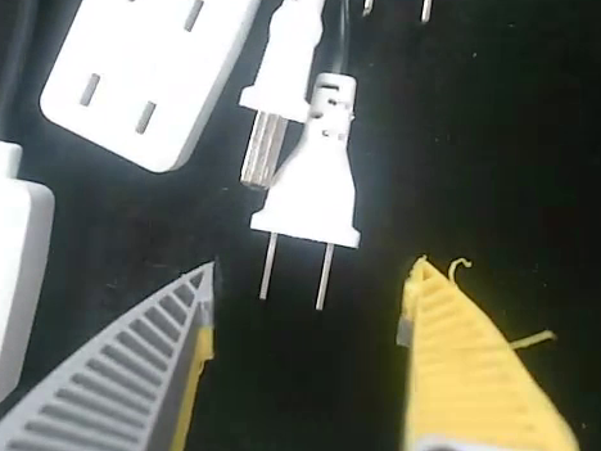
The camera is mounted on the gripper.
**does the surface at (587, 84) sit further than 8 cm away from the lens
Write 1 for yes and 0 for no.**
1

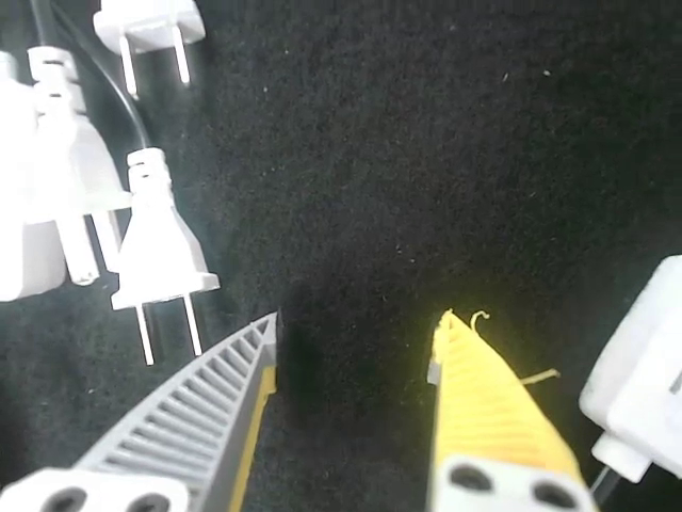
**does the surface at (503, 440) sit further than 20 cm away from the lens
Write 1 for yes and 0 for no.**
0

